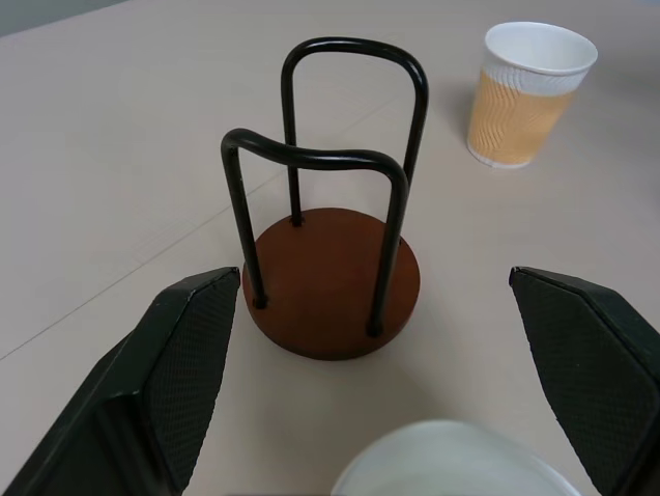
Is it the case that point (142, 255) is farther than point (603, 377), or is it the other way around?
point (142, 255)

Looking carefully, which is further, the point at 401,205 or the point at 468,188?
the point at 468,188

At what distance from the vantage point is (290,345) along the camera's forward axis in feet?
0.70

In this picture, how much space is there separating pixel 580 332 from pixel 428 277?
178 mm

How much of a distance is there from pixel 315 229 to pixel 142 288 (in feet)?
0.37

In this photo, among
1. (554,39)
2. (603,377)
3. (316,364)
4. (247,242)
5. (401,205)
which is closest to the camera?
(603,377)

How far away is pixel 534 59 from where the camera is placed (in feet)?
0.95

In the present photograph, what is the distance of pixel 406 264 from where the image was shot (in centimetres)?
25.0

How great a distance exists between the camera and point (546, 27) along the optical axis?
0.28 meters

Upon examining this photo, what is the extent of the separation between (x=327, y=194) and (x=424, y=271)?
0.304 ft

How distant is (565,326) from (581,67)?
23.8 centimetres

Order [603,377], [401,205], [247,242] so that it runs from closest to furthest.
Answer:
[603,377], [401,205], [247,242]

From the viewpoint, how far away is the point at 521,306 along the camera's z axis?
0.10 meters

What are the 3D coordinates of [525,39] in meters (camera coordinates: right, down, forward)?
(0.139, -0.148, 0.287)

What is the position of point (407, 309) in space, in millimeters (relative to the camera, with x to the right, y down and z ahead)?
(44, 35, 229)

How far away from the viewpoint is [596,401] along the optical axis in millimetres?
70

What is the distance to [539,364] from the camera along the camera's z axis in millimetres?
90

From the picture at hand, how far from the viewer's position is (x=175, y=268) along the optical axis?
0.853 ft

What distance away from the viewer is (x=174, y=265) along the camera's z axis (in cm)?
26.2

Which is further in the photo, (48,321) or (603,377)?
(48,321)

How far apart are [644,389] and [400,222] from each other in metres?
0.10

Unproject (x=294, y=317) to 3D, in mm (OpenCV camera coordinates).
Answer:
(-19, 38, 224)

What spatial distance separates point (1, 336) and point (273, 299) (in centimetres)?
15.8
